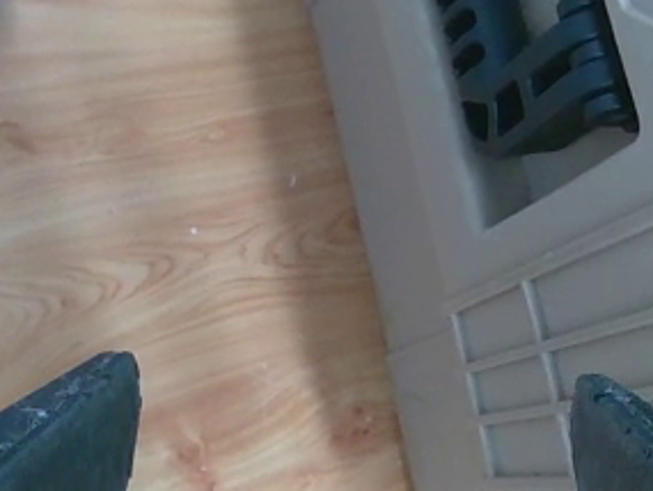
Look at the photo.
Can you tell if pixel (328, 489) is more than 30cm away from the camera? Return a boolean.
True
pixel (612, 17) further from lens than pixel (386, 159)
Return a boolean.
False
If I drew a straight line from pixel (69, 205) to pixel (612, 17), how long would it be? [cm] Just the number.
31.8
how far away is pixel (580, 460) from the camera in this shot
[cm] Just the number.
13.8
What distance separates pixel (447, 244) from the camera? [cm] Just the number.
27.6
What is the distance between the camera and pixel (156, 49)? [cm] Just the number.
48.4
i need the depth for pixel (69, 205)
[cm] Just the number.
44.3
